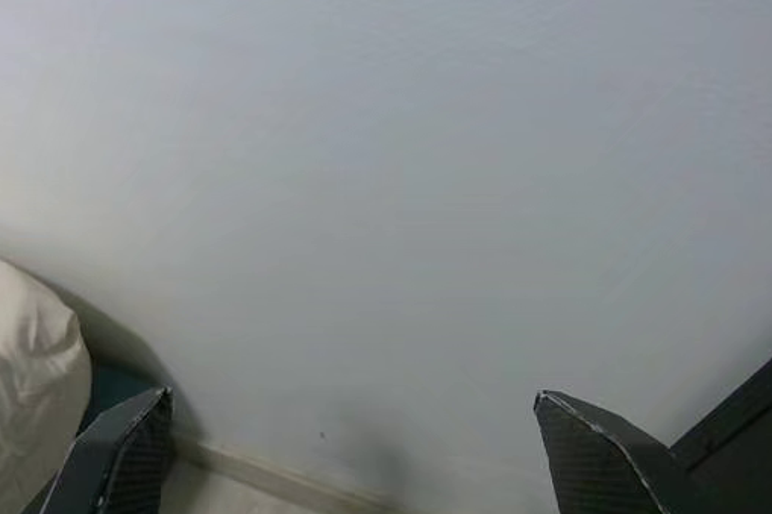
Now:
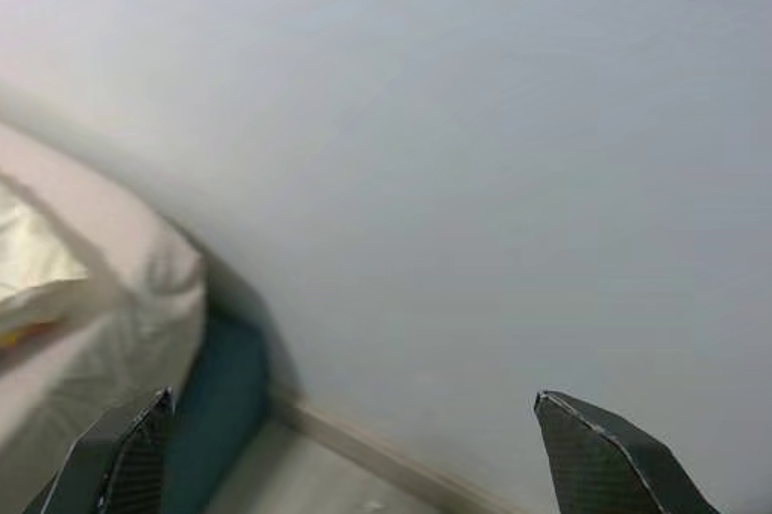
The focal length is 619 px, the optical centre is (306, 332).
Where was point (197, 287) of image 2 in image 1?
[77, 343]
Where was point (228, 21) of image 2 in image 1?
[64, 88]
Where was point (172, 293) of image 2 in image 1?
[49, 353]
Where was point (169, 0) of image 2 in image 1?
[2, 70]
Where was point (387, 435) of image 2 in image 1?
[292, 461]
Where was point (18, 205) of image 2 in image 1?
out of view
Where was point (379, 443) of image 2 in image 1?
[286, 469]
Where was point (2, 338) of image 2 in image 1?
out of view
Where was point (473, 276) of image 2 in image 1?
[335, 303]
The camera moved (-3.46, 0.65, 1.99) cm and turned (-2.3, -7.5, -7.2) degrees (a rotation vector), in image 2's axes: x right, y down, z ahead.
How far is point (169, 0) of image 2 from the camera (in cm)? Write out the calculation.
In image 1: (2, 70)
Lens distortion: small
Without the rotation = (2, 70) rotated by (2.3, 7.5, 7.2) degrees = (127, 24)
Shift in x = 127 - 169 = -42 px
Pixels from centre = 127 - 306 = -179 px
Depth = (focal length · move right - pixels from centre · move ahead) / shift = (619 · (-3.46) - (-179) · 1.99) / (-42) = (-2141.74 - (-356.21)) / (-42) = -1785.53 / (-42) = 42.5 cm
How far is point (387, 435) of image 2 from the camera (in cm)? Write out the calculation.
In image 1: (292, 461)
Lens distortion: small
Without the rotation = (292, 461) rotated by (2.3, 7.5, 7.2) degrees = (358, 438)
Shift in x = 358 - 387 = -29 px
Pixels from centre = 358 - 306 = 52 px
Depth = (focal length · move right - pixels from centre · move ahead) / shift = (619 · (-3.46) - 52 · 1.99) / (-29) = (-2141.74 - 103.48) / (-29) = -2245.22 / (-29) = 77.4 cm
